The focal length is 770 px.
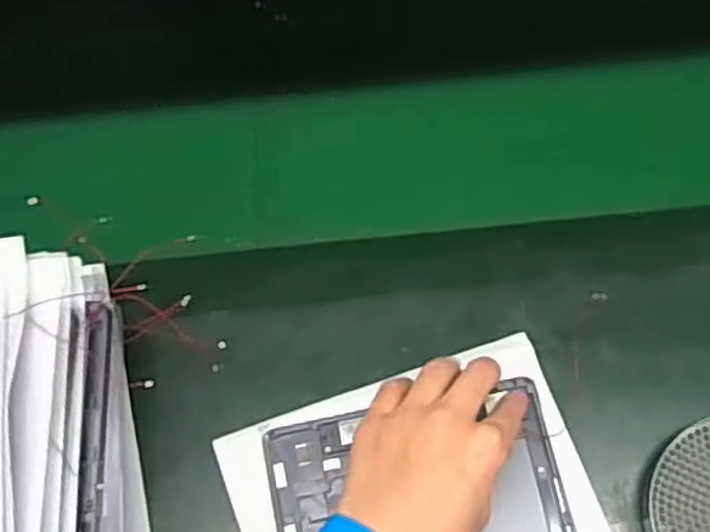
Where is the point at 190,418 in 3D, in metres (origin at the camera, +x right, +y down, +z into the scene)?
(-0.098, 0.095, 0.465)

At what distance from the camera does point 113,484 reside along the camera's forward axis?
42.3 centimetres

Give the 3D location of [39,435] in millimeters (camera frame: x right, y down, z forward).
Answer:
(-160, 90, 397)

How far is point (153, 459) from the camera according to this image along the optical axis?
45.6 centimetres

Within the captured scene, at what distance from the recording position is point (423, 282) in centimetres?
48.1

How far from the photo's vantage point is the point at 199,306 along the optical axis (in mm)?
490

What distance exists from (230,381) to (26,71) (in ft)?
1.139

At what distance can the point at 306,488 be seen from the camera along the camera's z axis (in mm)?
440

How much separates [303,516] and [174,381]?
0.380 ft

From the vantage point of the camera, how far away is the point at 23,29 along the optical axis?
26.37 inches

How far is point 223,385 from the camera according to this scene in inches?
18.63

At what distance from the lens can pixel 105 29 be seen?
2.205 ft

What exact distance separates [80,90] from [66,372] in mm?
323

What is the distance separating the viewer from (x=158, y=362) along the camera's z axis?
1.567 ft

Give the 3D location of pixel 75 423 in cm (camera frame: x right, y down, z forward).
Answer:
(-14.8, 8.7, 41.6)
